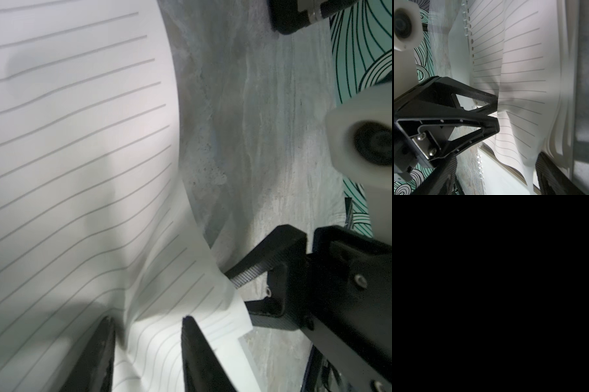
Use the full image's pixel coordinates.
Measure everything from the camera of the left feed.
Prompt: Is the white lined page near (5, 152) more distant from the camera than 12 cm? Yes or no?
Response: No.

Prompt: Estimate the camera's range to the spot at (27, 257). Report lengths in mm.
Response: I'd estimate 64 mm.

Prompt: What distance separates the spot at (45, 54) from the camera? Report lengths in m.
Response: Its depth is about 0.065 m.

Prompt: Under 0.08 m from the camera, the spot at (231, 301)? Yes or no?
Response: No.

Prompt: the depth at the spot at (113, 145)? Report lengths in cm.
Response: It's 8.5 cm away.

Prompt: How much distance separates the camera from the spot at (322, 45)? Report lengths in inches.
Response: The camera is 13.8 in from the spot at (322, 45).

